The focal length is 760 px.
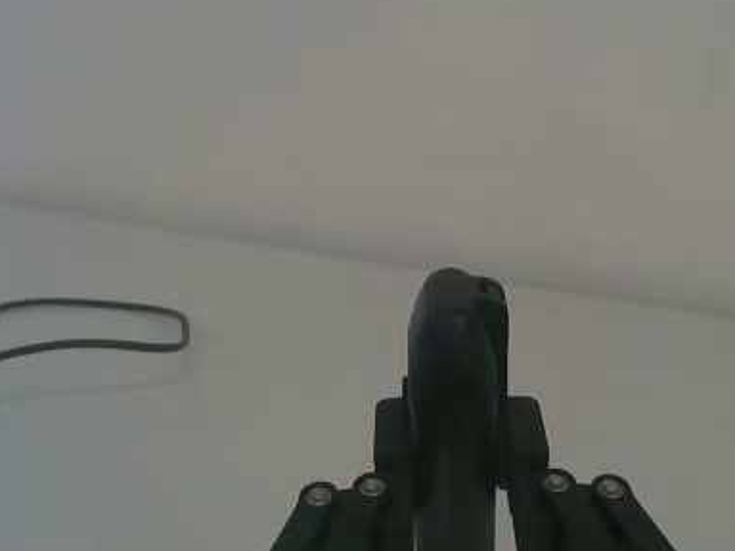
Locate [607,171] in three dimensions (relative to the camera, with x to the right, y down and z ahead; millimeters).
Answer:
(180, -78, 549)

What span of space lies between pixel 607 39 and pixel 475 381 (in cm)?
42.5

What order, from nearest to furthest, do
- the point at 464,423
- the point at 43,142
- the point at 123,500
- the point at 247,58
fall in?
the point at 464,423
the point at 123,500
the point at 247,58
the point at 43,142

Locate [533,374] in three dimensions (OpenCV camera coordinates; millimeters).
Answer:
(105, 63, 472)

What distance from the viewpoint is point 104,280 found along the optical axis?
1.949 feet

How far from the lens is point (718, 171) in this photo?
52.0 centimetres

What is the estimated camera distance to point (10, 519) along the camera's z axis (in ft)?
1.247

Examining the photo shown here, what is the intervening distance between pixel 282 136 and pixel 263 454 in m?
0.306

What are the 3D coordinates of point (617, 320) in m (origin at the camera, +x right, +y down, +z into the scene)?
(0.180, 0.032, 0.529)

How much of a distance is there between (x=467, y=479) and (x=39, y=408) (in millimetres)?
366

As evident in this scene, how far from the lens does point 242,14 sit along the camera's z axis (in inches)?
23.52

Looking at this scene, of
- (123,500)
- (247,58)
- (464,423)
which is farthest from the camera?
(247,58)

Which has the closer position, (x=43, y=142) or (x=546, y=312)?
(x=546, y=312)

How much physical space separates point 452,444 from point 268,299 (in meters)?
0.420

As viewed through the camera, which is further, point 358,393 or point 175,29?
point 175,29

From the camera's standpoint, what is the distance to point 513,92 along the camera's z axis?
1.799 feet

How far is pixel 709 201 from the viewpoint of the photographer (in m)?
0.533

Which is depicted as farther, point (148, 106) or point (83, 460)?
point (148, 106)

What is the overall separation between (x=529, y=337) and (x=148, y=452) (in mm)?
252

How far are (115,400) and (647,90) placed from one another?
1.332 ft

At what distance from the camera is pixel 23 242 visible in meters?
0.659

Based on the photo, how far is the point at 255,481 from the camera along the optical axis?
15.69 inches

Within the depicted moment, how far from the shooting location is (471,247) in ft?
2.022
